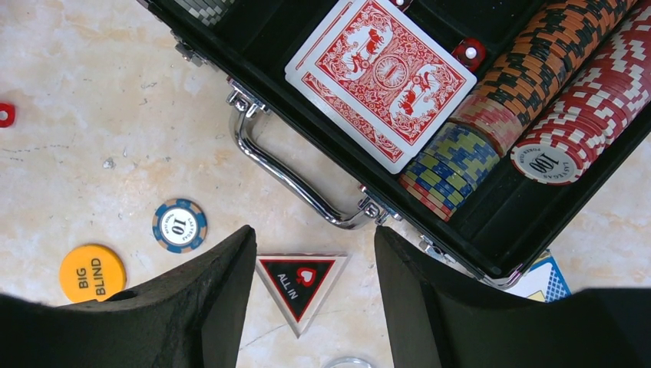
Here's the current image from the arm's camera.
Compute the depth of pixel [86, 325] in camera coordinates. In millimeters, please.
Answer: Approximately 44 millimeters.
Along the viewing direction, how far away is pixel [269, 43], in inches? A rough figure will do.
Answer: Approximately 9 inches.
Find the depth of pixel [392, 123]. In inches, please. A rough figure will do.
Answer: Approximately 8 inches.
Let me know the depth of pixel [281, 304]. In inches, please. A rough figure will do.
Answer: Approximately 10 inches.
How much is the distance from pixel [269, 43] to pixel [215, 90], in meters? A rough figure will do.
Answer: Approximately 0.05 meters.
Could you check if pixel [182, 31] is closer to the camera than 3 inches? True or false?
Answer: False.
